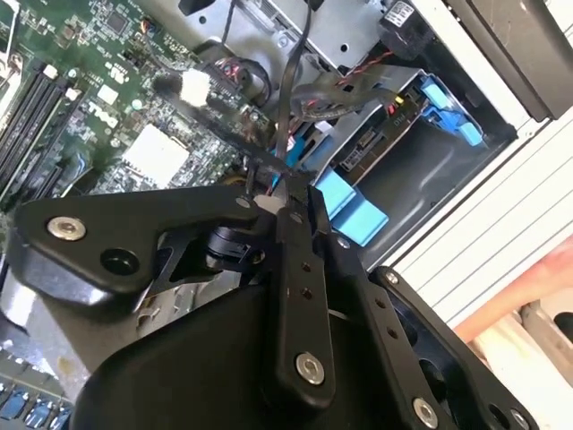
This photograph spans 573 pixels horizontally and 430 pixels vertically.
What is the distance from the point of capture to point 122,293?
65mm

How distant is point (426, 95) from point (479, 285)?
35.8 cm

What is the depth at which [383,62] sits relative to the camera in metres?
0.239

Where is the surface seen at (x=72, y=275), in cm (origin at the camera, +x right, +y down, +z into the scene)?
(-3.8, 1.1, 6.3)

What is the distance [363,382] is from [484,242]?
424mm

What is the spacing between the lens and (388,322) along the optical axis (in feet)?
0.282

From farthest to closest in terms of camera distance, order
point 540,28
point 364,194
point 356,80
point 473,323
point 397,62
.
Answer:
1. point 473,323
2. point 364,194
3. point 356,80
4. point 397,62
5. point 540,28

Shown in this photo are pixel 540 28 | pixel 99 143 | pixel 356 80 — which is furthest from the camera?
pixel 99 143

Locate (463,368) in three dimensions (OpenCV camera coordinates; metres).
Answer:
(0.044, 0.039, 0.088)

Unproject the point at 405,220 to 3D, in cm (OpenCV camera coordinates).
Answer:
(8.0, 0.4, 23.6)

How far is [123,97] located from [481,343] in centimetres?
69.6

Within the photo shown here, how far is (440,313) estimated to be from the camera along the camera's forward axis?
0.476 m

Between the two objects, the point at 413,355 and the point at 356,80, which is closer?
the point at 413,355

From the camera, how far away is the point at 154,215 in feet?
0.281

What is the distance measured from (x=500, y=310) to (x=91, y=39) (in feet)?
2.176

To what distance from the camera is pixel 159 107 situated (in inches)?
12.14

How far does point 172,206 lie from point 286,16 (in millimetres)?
180

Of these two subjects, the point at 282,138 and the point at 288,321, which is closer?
the point at 288,321

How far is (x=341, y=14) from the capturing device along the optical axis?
22.3 centimetres

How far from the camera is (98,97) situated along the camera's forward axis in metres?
0.300

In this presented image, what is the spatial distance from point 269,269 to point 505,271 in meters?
0.470

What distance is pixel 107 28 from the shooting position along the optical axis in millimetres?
280

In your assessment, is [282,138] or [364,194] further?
[364,194]
